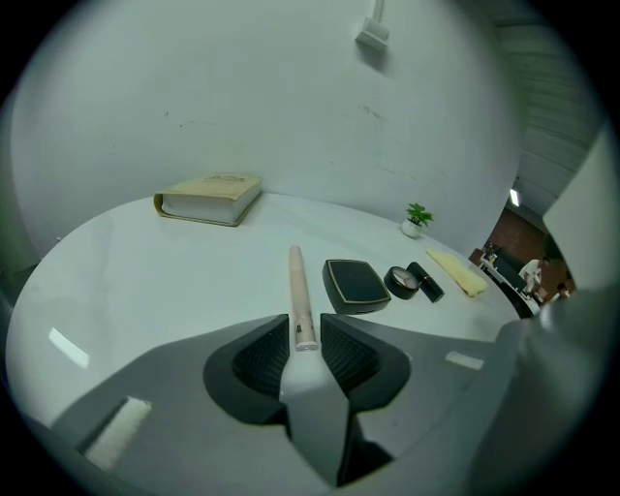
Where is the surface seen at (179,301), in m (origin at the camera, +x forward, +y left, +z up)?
(0.102, 0.114, -0.051)

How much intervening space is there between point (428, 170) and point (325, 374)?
74.6cm

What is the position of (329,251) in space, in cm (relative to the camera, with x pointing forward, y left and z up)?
(22.7, -3.7, -1.0)

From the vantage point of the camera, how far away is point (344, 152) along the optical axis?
393 mm

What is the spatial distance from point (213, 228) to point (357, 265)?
0.220 metres

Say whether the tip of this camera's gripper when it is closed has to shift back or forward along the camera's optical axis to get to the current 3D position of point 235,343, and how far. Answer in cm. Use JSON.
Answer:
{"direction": "back", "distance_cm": 5.1}

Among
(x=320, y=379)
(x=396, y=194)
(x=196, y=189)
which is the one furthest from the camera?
(x=396, y=194)

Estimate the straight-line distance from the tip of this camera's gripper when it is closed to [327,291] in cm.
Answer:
4.5

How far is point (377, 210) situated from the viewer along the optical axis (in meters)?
0.528

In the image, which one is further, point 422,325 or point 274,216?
point 274,216

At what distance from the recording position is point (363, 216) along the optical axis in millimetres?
442

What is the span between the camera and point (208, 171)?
350 millimetres

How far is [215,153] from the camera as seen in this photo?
1.077 feet

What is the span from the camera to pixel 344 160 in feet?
1.333

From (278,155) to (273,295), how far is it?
1.259 ft

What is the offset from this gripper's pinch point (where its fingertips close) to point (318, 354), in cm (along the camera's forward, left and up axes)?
(0.4, -0.3, -4.6)

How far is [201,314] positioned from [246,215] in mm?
204

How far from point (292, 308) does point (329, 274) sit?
0.053 m

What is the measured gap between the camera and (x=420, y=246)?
35.9 cm

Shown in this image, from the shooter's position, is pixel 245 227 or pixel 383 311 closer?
pixel 383 311

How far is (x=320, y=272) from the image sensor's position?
18.1 centimetres

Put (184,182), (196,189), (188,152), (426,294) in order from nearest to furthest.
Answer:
1. (426,294)
2. (196,189)
3. (184,182)
4. (188,152)

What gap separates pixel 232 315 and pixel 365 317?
12.8 cm

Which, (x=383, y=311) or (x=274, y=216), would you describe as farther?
(x=274, y=216)

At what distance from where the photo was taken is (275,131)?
1.084ft

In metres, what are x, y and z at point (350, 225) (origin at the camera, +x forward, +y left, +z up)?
(0.348, -0.107, 0.049)

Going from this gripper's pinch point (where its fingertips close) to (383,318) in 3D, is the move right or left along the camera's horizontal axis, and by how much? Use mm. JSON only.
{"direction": "right", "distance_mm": 76}
